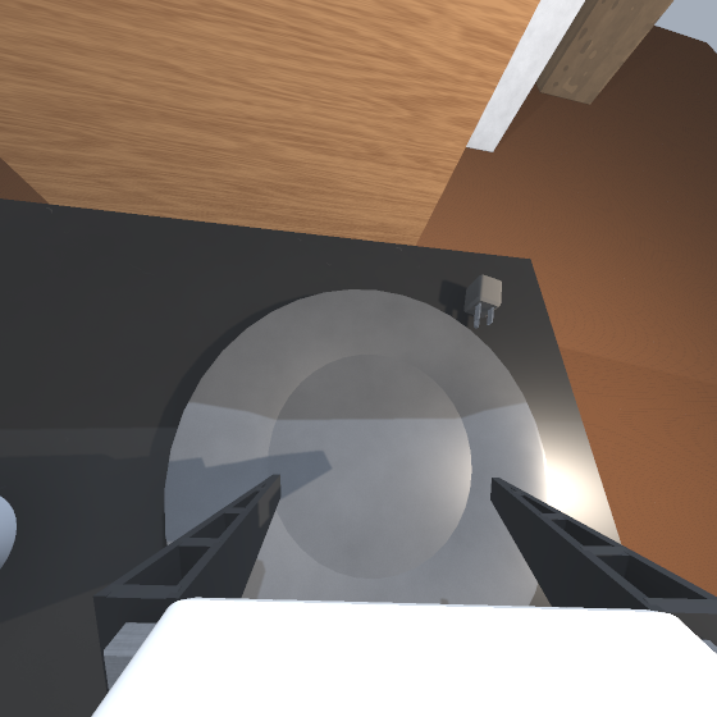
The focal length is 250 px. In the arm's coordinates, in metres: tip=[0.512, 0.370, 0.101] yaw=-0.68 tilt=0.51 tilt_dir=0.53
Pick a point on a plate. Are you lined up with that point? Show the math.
Plate: pixel (364, 453)
Going straight down, the gripper lands at: (362, 475)
Gap right in the image ≈ 0.001 m
Gap up in the image ≈ 0.015 m
Image right, in the arm's axes = (cos(yaw), sin(yaw)) = (cos(-0.68), sin(-0.68)) = (0.778, -0.629)
Image up, in the arm's axes = (-sin(yaw), cos(yaw)) = (0.629, 0.778)
Move = gap right * image right + gap up * image up = 0.001 * (0.778, -0.629) + 0.015 * (0.629, 0.778) = (0.010, 0.011) m
Goal = tip + move = (0.512, 0.370) + (0.010, 0.011) = (0.522, 0.381) m
Length of the move = sqrt(0.010^2 + 0.011^2) = 0.015 m
Lined up (within 0.02 m)? 0.015 < 0.02, so yes
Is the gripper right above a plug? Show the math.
Plug: pixel (483, 298)
Going straight down, the gripper lands at: (362, 475)
Gap right in the image ≈ 0.106 m
Gap up in the image ≈ 0.147 m
Image right, in the arm's axes = (cos(yaw), sin(yaw)) = (cos(-0.68), sin(-0.68)) = (0.778, -0.629)
Image up, in the arm's axes = (-sin(yaw), cos(yaw)) = (0.629, 0.778)
Move = gap right * image right + gap up * image up = 0.106 * (0.778, -0.629) + 0.147 * (0.629, 0.778) = (0.175, 0.048) m
Goal = tip + move = (0.512, 0.370) + (0.175, 0.048) = (0.687, 0.418) m
Length of the move = sqrt(0.175^2 + 0.048^2) = 0.181 m
Lined up (within 0.02 m)? 0.181 >= 0.02, so no
